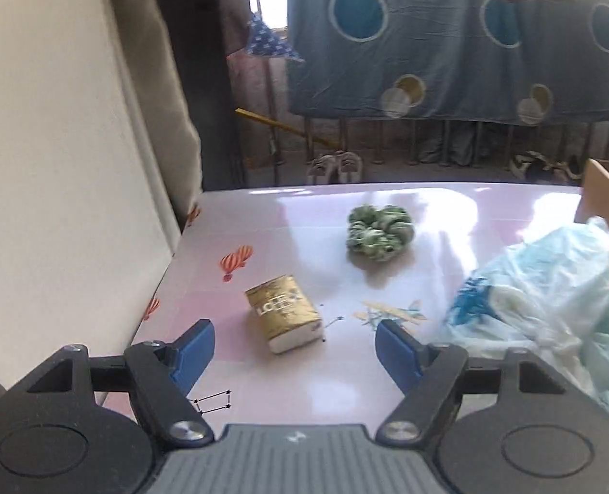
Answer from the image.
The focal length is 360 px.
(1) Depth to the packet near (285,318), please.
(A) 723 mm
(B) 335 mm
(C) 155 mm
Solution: B
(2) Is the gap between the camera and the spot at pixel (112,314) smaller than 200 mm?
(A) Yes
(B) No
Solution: B
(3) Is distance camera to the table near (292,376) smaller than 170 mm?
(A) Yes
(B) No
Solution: B
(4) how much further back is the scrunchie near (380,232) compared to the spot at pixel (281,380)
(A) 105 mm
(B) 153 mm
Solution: A
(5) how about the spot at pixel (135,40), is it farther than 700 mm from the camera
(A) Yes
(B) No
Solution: B
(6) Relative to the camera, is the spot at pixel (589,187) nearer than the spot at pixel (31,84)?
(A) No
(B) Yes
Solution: A
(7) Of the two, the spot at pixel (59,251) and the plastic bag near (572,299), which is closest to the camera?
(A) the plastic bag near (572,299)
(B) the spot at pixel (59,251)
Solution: A
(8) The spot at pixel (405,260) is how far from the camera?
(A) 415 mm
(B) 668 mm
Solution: A
